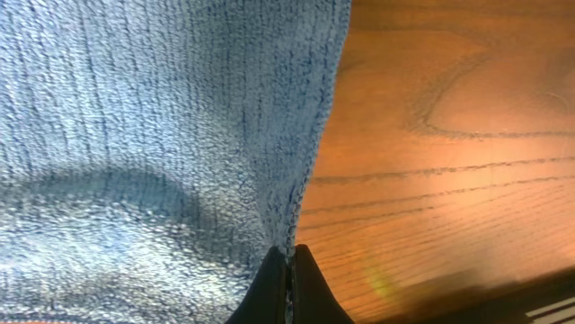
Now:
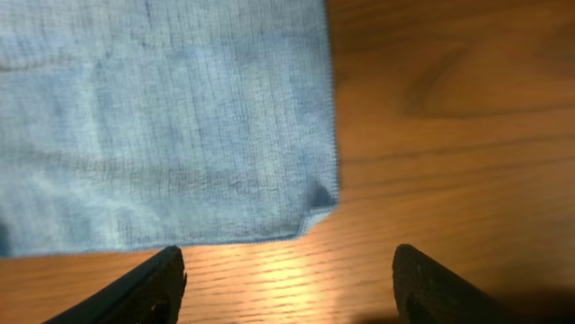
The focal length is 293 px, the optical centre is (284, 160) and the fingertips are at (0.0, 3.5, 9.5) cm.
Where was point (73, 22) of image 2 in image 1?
out of view
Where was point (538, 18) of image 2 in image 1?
[554, 36]
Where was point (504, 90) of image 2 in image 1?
[502, 111]
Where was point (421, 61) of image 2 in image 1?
[441, 62]
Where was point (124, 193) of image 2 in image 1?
out of view
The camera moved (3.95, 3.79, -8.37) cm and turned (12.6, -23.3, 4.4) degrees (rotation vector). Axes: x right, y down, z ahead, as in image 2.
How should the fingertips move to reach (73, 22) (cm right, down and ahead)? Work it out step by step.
Match in image 1: out of view, so can't triangulate
Depth by eye ≈ 22.1 cm
Right of the camera ≈ -16.2 cm
Down from the camera ≈ -10.6 cm
From the fingertips = (right, down, depth) - fingertips = (-16.2, -10.6, 22.1) - (0.0, 3.5, 9.5) = (-16.2, -14.1, 12.6) cm
Between the fingers? no
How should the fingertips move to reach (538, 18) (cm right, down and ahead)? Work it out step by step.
Match in image 1: (554, 36)
Lens distortion: small
Corrected for the turn = (554, 36) rotated by (-12.6, 23.3, -4.4) degrees = (850, 11)
Disparity in x = 850 - 538 = 312 px
Pixels from centre = 850 - 284 = 566 px
Depth = (focal length × move right - pixels from centre × move ahead) / disparity = (293 × 3.95 - 566 × (-8.37)) / 312 = (1157.35 - (-4737.42)) / 312 = 5894.77 / 312 = 18.9 cm
Right of the camera ≈ 16.6 cm
Down from the camera ≈ -9.3 cm
From the fingertips = (right, down, depth) - fingertips = (16.6, -9.3, 18.9) - (0.0, 3.5, 9.5) = (16.6, -12.8, 9.4) cm
Between the fingers? no
